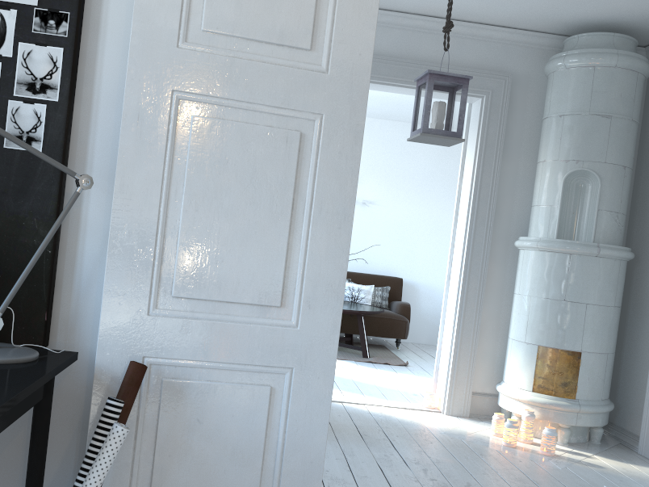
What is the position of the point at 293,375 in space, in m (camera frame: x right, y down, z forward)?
(-0.09, 0.37, 2.01)

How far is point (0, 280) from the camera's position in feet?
6.42

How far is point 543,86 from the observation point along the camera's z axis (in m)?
5.33

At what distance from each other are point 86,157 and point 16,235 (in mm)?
293

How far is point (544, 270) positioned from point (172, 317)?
346 centimetres

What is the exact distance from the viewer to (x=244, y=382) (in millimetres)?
1985

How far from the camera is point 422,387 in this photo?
246 inches

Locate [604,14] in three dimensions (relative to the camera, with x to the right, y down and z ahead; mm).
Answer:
(1798, -1473, 4742)

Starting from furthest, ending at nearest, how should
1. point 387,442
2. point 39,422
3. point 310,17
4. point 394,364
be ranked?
point 394,364, point 387,442, point 310,17, point 39,422

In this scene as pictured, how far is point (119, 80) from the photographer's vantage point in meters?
2.04

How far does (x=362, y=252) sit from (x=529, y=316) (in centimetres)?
445

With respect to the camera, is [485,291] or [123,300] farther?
[485,291]

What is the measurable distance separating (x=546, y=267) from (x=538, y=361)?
626 millimetres

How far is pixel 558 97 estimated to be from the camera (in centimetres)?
495

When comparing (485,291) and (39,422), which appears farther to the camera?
(485,291)

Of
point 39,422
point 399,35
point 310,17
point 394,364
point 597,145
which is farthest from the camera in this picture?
point 394,364

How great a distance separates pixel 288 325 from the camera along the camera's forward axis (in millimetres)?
2009

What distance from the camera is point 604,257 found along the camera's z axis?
15.5ft

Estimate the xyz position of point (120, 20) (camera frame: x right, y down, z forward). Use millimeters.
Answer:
(-582, -635, 2043)

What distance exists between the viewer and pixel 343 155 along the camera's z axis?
2035mm

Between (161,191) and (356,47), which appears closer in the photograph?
(161,191)

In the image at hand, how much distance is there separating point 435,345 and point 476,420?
13.7ft

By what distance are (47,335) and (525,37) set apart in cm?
428
